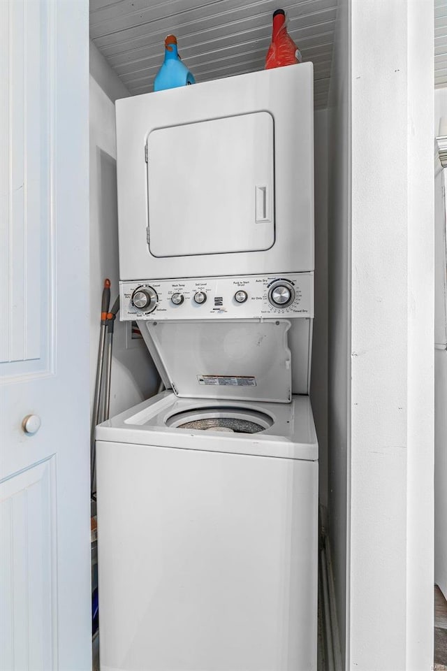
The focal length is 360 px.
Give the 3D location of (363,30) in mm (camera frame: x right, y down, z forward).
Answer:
(385, -838, 985)

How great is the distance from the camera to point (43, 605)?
838mm

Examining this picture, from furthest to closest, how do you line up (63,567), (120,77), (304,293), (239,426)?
(120,77)
(239,426)
(304,293)
(63,567)

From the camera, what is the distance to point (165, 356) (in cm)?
181

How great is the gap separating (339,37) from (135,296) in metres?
1.32

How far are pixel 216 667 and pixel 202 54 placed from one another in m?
2.63

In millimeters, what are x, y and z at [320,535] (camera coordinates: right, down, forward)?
(588, 1207, 2160)

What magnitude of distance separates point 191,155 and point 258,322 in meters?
0.75

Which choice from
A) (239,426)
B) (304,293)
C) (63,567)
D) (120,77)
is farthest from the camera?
(120,77)

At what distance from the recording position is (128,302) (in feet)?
5.39

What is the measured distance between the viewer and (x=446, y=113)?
205cm

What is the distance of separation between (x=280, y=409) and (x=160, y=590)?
2.76 ft

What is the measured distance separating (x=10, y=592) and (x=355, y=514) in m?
0.86

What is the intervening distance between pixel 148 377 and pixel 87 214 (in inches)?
54.4

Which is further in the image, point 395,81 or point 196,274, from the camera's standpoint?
point 196,274

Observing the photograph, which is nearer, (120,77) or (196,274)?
(196,274)

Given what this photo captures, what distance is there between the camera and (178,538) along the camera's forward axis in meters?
1.26

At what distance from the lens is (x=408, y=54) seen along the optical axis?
95cm

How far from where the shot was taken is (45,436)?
0.83 m

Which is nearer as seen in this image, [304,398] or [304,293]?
[304,293]

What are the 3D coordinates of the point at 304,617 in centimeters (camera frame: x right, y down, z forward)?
(26, 91, 115)

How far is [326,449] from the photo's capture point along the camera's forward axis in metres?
2.22

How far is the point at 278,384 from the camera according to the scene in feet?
5.69
